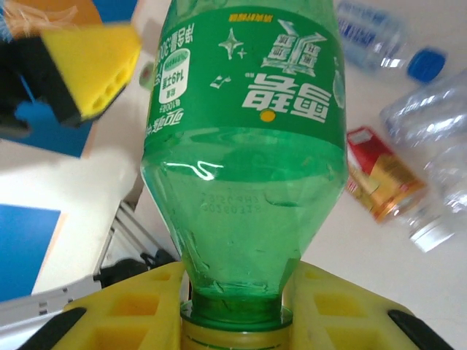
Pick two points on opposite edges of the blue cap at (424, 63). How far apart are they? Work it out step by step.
True size: about 2.9 cm
Edges: (413, 58), (440, 71)
Apparent size = sqrt((440 - 413)^2 + (71 - 58)^2) = 30 px
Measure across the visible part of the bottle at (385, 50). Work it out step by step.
True size: about 6.8 cm
Edges: (378, 74), (396, 16)
Apparent size = sqrt((396 - 378)^2 + (74 - 16)^2) = 61 px
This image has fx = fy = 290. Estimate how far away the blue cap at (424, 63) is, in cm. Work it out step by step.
Depth = focal length * true size / apparent size = 290 * 2.9 / 30 = 28.0 cm
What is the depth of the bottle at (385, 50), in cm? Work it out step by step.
Depth = focal length * true size / apparent size = 290 * 6.8 / 61 = 32.3 cm
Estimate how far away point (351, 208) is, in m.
0.337
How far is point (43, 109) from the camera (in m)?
0.534
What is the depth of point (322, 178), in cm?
7.0
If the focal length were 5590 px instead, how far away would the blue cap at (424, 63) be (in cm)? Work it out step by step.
Depth = focal length * true size / apparent size = 5590 * 2.9 / 30 = 540.4 cm
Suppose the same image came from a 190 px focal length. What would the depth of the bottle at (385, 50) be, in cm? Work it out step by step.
Depth = focal length * true size / apparent size = 190 * 6.8 / 61 = 21.2 cm
